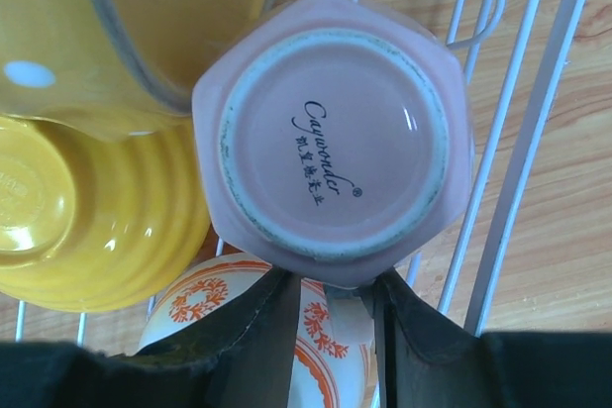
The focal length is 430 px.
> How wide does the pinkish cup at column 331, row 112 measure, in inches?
2.6 in.
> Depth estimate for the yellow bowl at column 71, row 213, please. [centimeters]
14.8 cm.
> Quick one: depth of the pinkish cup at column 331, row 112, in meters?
0.092 m.
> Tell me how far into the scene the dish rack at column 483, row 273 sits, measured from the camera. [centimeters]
23.5 cm.
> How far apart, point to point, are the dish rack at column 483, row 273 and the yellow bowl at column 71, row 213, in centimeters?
19.5 cm.
